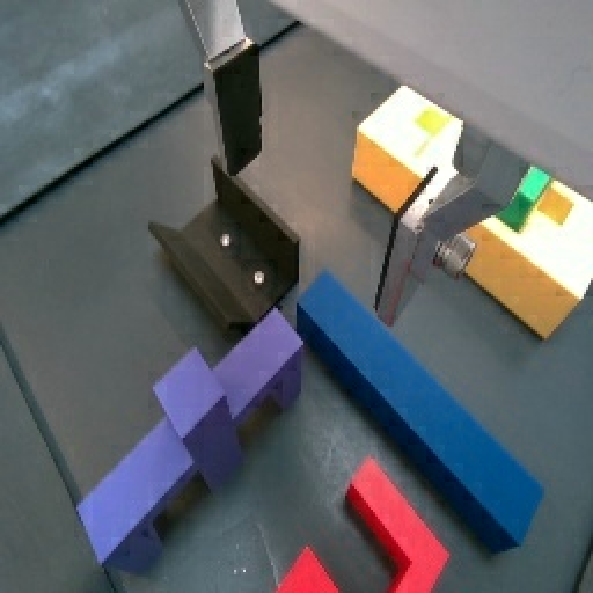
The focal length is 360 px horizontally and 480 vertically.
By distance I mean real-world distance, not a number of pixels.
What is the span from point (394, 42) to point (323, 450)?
10.00 inches

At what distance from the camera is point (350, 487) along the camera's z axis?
25.6 centimetres

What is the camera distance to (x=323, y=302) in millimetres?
305

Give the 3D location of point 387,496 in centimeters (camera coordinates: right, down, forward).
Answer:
(6.7, 10.4, 24.7)

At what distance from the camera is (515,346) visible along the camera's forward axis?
12.97 inches

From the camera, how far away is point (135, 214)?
39.8 cm

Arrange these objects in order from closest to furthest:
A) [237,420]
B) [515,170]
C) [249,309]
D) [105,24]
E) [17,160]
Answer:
[515,170] → [237,420] → [249,309] → [17,160] → [105,24]

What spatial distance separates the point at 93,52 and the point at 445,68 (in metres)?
0.485

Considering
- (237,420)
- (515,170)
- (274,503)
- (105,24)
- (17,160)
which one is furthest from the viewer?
(105,24)

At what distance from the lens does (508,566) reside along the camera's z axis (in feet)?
0.837

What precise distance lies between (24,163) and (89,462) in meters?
0.276

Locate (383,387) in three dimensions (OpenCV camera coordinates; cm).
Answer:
(7.1, 5.2, 27.3)

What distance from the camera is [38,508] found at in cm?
25.8

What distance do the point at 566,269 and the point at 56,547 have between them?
0.422 metres

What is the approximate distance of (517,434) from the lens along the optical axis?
29.5cm

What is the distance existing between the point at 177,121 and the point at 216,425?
352 mm

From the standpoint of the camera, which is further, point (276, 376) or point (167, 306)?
point (167, 306)

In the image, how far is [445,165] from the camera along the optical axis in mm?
353

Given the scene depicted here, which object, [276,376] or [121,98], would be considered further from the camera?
[121,98]

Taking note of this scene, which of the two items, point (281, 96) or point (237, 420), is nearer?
point (237, 420)

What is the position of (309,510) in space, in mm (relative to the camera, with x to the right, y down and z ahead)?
(15, 121, 271)

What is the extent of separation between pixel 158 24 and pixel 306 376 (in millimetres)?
395

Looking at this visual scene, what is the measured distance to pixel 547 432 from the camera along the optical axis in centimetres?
29.6
